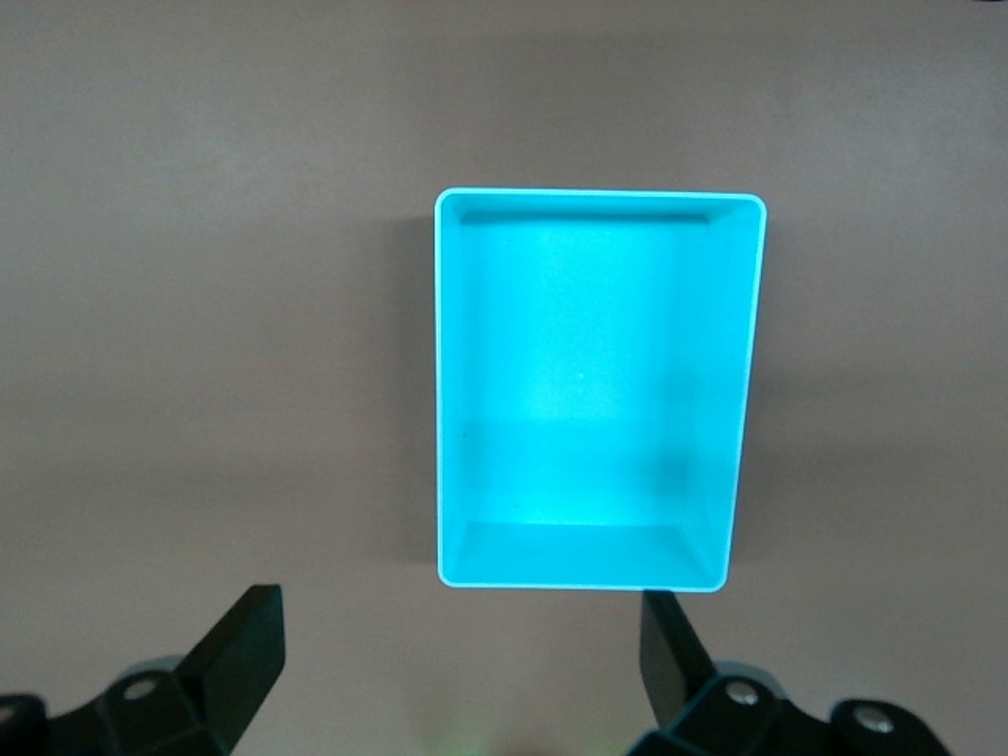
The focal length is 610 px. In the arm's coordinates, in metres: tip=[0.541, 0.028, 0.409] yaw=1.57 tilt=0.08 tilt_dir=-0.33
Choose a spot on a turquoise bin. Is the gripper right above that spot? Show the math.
Turquoise bin: pixel (474, 394)
Going straight down, the gripper lands at: (503, 362)
Error right in the image ≈ -0.026 m
Error up in the image ≈ -0.029 m
Image right, in the arm's axes = (cos(yaw), sin(yaw)) = (cos(1.57), sin(1.57)) = (0.001, 1.000)
Image up, in the arm's axes = (-sin(yaw), cos(yaw)) = (-1.000, 0.001)
Move = error right × image right + error up × image up = -0.026 × (0.001, 1.000) + (-0.029) × (-1.000, 0.001) = (0.029, -0.026) m
New position = tip + move = (0.541, 0.028) + (0.029, -0.026) = (0.570, 0.002) m
Length of the move = √(0.029² + (-0.026)²) = 0.039 m
Lined up (within 0.02 m)? 0.039 ≥ 0.02, so no
